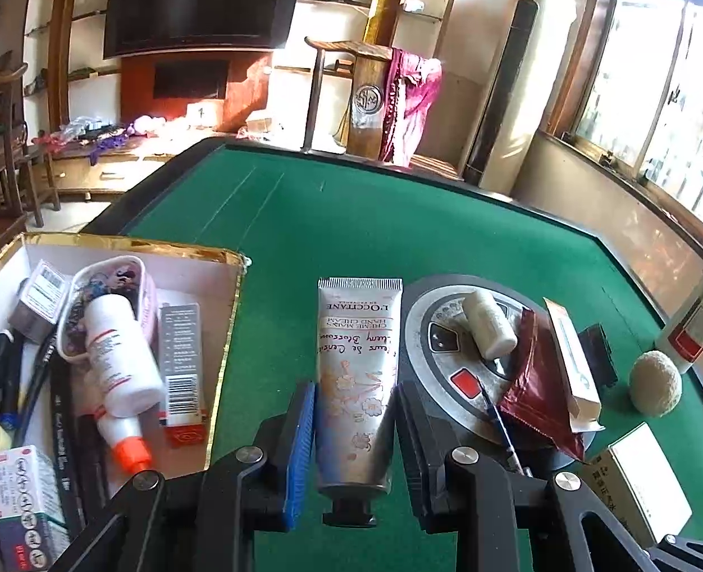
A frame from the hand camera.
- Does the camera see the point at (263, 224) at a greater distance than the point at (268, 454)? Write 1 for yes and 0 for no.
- 1
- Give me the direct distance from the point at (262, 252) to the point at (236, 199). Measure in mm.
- 125 mm
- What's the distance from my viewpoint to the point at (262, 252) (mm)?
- 333 mm
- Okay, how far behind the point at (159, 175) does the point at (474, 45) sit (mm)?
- 1145 mm
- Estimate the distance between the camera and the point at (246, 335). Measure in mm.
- 247 mm
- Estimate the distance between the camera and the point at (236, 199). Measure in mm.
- 413 mm
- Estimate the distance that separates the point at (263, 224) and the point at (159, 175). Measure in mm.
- 213 mm
